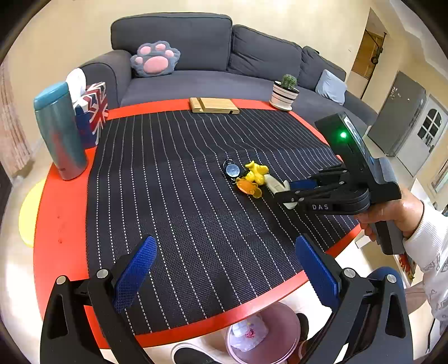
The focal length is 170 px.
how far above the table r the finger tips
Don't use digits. seven centimetres
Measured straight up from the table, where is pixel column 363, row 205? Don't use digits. eleven centimetres
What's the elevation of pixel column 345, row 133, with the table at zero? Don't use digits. fifteen centimetres
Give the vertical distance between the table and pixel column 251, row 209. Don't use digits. zero centimetres
